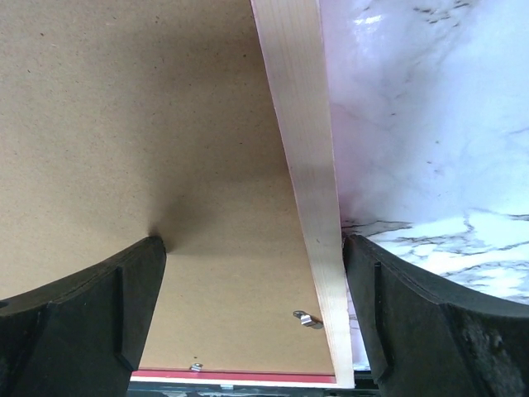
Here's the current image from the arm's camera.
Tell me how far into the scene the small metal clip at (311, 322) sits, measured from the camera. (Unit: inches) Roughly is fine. about 8 inches
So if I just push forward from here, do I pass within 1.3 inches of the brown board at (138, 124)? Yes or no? no
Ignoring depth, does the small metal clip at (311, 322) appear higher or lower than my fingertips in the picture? lower
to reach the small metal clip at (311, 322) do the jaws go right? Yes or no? yes
